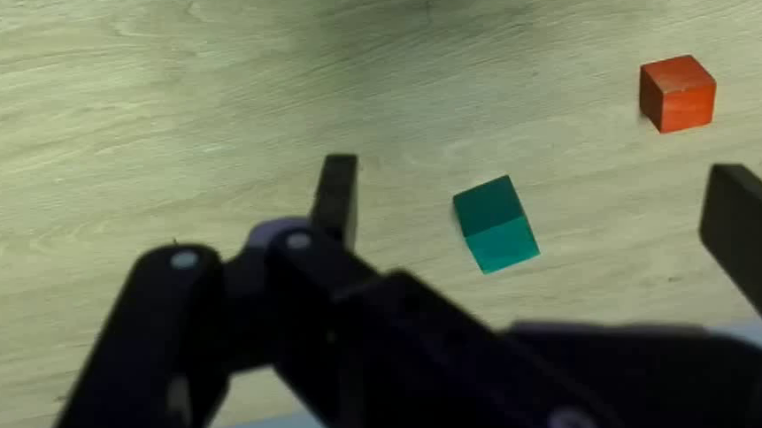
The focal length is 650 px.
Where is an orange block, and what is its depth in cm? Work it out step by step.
Pixel: (676, 82)
Edges: (670, 58), (685, 128)
Size in pixels = √((685 − 670)² + (128 − 58)²) = 72 px
Physical size ≈ 5.3 cm
Distance = focal length × physical size / size in pixels = 650 × 5.3 / 72 = 47.8 cm
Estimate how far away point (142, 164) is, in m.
0.479
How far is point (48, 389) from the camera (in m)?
0.621
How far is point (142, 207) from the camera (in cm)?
50.4
